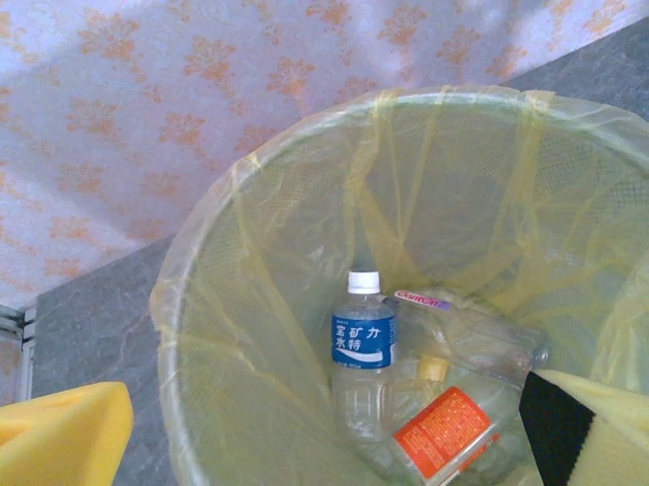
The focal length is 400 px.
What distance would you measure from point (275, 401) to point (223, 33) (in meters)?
0.353

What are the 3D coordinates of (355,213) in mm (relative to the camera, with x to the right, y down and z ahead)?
(29, -25, 324)

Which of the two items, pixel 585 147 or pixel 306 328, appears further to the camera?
pixel 306 328

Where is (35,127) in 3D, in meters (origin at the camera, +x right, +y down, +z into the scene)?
(-0.300, -0.124, 0.417)

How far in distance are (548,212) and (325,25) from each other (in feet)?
1.010

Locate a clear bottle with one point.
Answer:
[481, 339]

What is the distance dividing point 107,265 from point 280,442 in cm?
49.4

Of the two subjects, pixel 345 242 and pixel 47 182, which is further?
pixel 47 182

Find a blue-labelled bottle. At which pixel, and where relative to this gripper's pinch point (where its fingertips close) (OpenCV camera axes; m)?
(363, 341), offset (0.039, 0.055, 0.272)

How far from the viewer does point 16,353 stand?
24.67 inches

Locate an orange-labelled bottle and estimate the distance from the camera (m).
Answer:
(446,429), 0.346 m

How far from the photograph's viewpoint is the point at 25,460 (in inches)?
2.52

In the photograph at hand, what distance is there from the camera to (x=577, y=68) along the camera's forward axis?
0.559m

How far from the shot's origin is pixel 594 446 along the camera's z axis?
0.225 feet

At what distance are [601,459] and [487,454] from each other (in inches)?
13.91

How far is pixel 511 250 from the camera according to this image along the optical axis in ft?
1.046

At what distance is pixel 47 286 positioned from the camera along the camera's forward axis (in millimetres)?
625

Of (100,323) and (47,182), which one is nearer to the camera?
(47,182)

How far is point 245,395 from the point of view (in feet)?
0.790

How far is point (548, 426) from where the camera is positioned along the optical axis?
8.3cm
